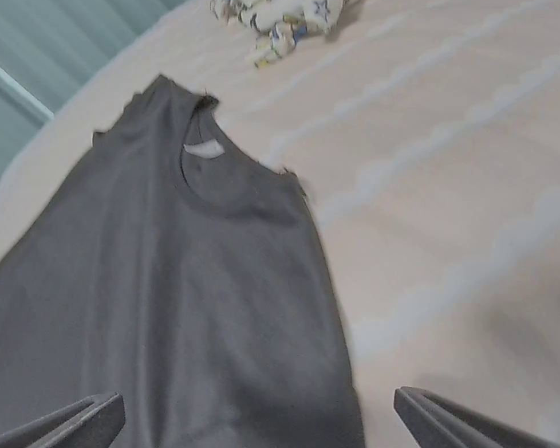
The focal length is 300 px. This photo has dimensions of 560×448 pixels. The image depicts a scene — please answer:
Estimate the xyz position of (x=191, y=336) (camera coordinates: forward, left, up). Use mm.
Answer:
(160, 51, -65)

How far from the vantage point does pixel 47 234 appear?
32.3 centimetres

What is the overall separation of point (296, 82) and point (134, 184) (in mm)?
187

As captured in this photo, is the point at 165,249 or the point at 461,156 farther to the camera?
the point at 165,249

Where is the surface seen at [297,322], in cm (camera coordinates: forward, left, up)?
(14.2, -0.9, -4.8)

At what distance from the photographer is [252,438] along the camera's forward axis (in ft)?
0.382

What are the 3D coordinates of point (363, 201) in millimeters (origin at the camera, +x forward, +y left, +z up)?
(169, -48, 13)

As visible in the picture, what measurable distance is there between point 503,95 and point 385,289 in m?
0.156

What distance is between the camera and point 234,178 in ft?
0.737

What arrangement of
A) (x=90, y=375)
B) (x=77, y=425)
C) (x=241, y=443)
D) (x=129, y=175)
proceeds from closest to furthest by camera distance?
(x=77, y=425) → (x=241, y=443) → (x=90, y=375) → (x=129, y=175)

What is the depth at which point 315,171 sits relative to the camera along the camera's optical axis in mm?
197

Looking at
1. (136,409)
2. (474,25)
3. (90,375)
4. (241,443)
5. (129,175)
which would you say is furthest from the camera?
(129,175)

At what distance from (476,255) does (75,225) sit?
38.2cm

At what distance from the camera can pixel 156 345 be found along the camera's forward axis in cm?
16.4

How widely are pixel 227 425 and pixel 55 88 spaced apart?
1817 mm

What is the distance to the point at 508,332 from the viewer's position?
0.343ft

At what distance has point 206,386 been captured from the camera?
0.139 meters

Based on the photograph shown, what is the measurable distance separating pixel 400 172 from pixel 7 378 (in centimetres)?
42.4

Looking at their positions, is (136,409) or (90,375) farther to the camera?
(90,375)

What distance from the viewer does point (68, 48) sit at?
1.157 meters

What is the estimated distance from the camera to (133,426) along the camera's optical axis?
0.461 feet

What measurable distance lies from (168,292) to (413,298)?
14.7 centimetres

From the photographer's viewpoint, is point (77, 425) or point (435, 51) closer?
point (77, 425)
